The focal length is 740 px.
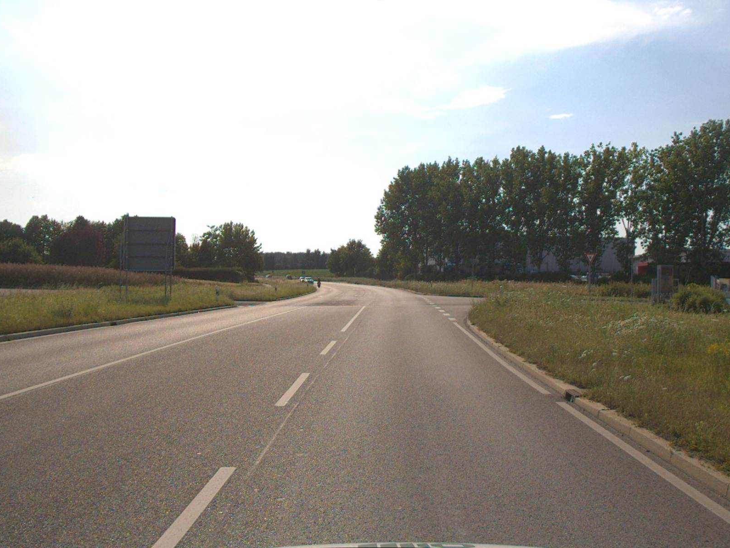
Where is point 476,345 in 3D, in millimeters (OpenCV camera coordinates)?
(2607, 1587, 17188)

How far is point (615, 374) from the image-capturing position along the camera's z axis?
933 cm

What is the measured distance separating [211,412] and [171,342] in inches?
358

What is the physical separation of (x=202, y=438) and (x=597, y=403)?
4674 millimetres

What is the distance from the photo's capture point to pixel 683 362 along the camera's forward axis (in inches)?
418

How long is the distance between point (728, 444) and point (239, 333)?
15.4 meters

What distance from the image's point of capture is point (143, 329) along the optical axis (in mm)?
21342

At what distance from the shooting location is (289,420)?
316 inches

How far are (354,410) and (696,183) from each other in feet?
247

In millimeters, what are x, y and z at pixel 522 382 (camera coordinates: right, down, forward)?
(2386, 1557, 11128)

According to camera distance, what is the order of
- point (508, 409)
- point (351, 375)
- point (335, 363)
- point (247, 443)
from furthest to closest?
point (335, 363)
point (351, 375)
point (508, 409)
point (247, 443)

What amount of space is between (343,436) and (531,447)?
1.79m

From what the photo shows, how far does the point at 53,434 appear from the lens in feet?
23.2

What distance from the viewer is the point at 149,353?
1457cm

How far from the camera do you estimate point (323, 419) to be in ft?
26.5

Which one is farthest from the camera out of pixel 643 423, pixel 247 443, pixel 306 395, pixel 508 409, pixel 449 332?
pixel 449 332

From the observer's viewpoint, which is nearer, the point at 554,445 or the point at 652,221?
the point at 554,445

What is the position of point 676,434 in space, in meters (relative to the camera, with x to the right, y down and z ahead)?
(2.87, 1.40, 6.74)

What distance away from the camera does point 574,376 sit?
10330 mm

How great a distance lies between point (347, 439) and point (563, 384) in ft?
14.3

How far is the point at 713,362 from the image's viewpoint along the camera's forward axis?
9247 millimetres

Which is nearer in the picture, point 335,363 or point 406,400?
point 406,400

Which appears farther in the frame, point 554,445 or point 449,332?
point 449,332
